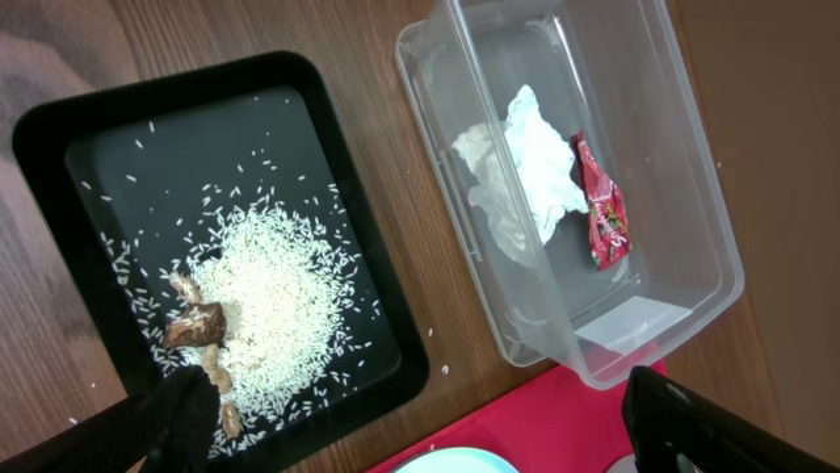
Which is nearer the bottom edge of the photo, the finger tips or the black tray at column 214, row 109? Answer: the finger tips
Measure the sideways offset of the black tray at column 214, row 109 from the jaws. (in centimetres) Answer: 15.4 cm to the left
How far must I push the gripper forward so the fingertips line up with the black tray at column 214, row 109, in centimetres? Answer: 25.6 cm
